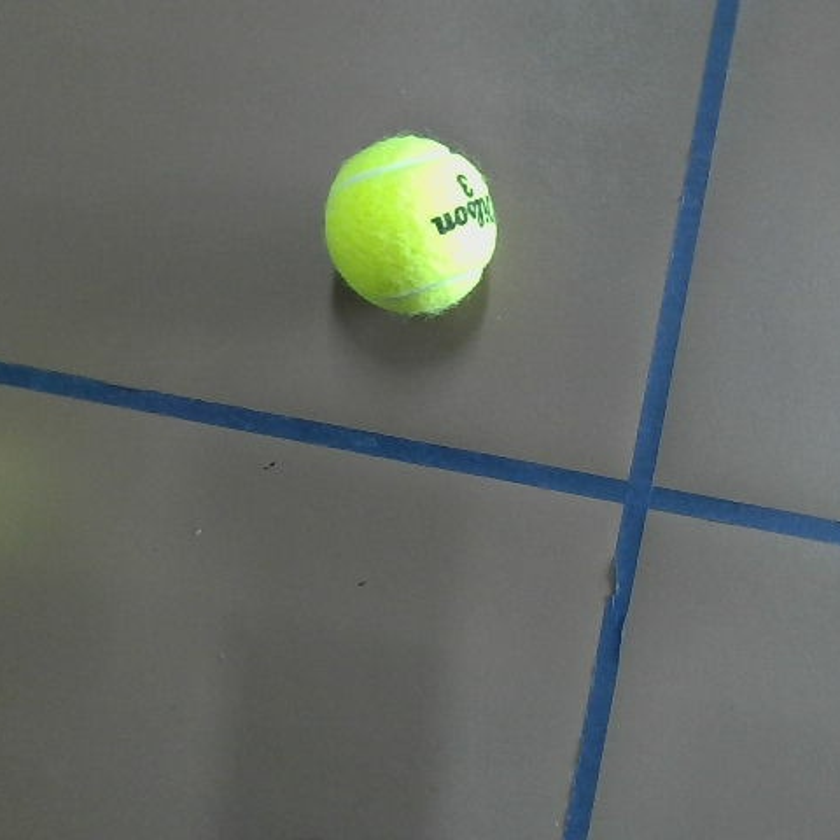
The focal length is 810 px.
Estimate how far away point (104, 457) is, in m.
0.356
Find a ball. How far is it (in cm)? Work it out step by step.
Location: (412, 226)
Edge pixels: (411, 135), (411, 314)
Size in pixels = 314 - 135 = 179 px
True size ≈ 6.7 cm
Distance = focal length * true size / size in pixels = 810 * 6.7 / 179 = 30.3 cm
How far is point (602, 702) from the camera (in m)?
0.346
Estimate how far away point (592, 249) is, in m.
0.357
